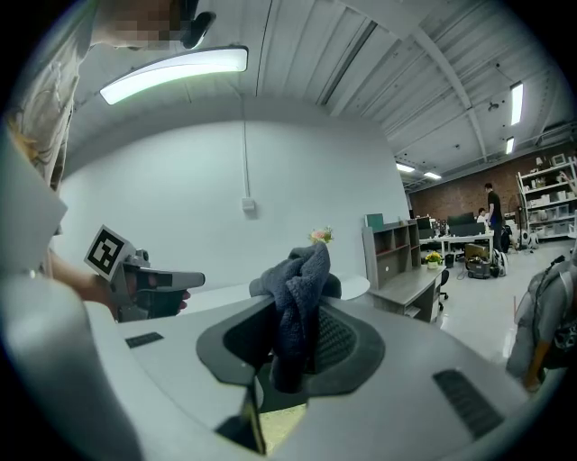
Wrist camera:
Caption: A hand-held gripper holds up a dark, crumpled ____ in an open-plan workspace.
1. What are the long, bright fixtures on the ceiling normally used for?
Lighting the room
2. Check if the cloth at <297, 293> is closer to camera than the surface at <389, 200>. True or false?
True.
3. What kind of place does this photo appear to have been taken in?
It was taken in a large indoor workspace with white walls, desks and shelves.
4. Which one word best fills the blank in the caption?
Cloth
